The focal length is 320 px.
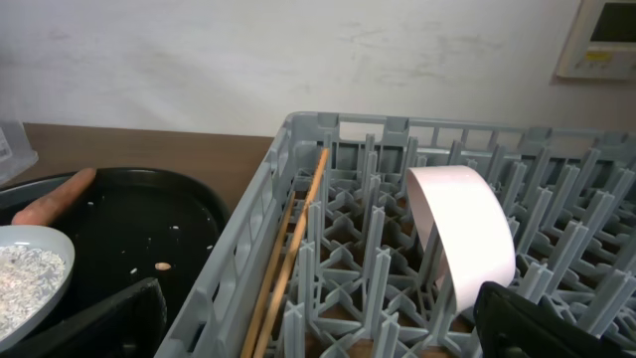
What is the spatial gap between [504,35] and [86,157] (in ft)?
2.357

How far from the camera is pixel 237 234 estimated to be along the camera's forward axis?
22.9 centimetres

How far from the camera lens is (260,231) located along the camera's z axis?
28.9 centimetres

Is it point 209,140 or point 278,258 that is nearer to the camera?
point 278,258

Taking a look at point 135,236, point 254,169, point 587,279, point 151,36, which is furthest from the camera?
point 151,36

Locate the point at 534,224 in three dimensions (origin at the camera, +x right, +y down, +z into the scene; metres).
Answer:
(0.230, 0.049, 0.336)

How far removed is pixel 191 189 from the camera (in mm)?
433

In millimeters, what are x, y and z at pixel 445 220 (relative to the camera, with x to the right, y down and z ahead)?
(84, 27, 206)

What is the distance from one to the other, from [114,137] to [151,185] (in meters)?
0.237

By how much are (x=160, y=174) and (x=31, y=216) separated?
147mm

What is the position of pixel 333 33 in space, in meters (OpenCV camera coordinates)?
(0.031, -0.243, 0.541)

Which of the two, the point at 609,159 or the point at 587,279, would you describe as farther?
the point at 609,159

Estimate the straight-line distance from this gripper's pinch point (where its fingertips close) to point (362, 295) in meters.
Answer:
0.209

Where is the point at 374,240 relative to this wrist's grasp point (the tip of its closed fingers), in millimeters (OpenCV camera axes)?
(51, 18, 181)

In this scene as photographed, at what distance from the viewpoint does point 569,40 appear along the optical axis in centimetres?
50.3

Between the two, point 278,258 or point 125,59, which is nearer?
point 278,258

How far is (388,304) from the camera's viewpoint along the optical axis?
27.7 cm

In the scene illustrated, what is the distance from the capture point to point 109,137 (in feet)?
2.011

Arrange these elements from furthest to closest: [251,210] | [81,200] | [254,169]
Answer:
[254,169], [81,200], [251,210]

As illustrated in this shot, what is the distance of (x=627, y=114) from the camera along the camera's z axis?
1.832ft

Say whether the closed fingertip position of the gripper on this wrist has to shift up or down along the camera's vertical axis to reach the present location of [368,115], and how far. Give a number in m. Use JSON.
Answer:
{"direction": "up", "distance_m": 0.121}

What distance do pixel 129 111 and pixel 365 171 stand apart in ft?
1.644

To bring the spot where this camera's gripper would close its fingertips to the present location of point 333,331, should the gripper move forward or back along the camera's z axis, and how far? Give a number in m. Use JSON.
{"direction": "forward", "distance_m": 0.159}

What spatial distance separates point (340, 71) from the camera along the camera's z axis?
57.0 cm

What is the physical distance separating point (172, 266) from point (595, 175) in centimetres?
56.0

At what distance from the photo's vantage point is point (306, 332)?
10.01 inches

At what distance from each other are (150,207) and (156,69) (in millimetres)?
312
